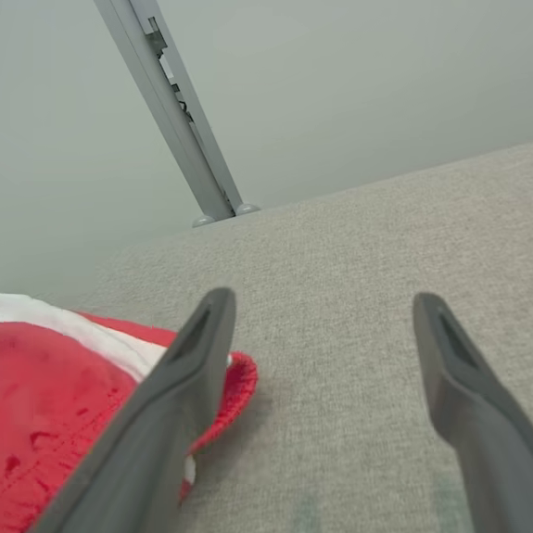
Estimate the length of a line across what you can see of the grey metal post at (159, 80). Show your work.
True size ≈ 6.4 cm
Edge pixels: (140, 90), (184, 68)
Size in pixels = √((184 − 140)² + (90 − 68)²) = 49 px
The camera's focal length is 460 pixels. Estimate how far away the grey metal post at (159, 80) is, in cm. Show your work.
Depth = focal length × true size / size in pixels = 460 × 6.4 / 49 = 60.1 cm
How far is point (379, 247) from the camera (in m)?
0.263
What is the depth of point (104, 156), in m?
0.618
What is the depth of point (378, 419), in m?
0.170
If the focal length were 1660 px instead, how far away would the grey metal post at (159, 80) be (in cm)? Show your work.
Depth = focal length × true size / size in pixels = 1660 × 6.4 / 49 = 216.8 cm
